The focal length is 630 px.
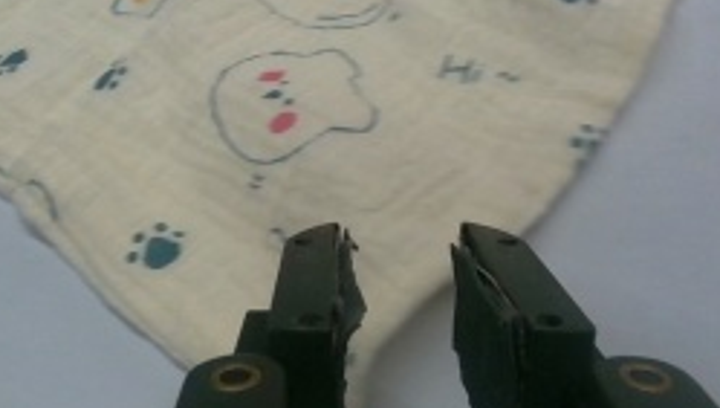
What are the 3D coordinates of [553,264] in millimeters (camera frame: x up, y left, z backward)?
(-16, -50, -162)

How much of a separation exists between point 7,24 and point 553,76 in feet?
0.680

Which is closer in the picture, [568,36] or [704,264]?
[704,264]

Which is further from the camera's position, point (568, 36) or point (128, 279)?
point (568, 36)

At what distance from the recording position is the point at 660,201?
169mm

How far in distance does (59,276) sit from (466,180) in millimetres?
118

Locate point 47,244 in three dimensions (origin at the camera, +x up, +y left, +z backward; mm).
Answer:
(-12, 92, -182)

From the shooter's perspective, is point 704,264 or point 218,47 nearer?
point 704,264

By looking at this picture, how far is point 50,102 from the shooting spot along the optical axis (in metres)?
0.218

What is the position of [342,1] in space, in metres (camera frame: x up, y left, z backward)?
(0.073, 0.006, -0.232)

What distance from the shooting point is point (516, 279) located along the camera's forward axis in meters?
0.085

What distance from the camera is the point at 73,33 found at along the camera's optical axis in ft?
0.786

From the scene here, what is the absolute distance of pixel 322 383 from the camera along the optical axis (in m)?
0.076

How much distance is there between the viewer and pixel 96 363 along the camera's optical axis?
0.159 meters

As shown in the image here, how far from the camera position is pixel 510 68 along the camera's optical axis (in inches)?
7.99

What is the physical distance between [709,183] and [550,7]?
0.083 metres

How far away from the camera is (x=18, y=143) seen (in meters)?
0.208

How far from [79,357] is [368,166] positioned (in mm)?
94

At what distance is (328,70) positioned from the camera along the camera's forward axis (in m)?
0.208

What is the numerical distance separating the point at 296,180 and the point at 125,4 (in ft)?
0.395

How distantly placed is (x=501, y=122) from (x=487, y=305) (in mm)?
114
